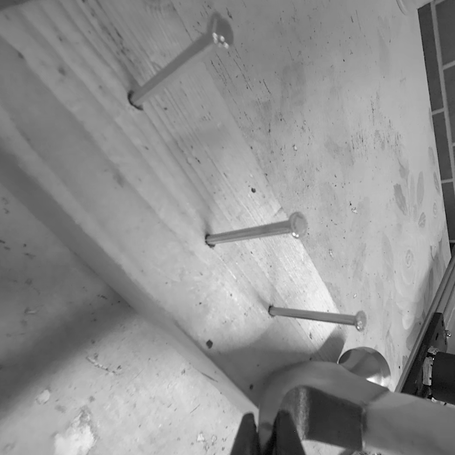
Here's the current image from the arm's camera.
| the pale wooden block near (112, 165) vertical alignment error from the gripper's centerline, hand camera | 0.070 m up |
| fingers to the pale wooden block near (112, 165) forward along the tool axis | 0.033 m |
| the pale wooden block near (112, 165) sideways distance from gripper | 0.049 m left |
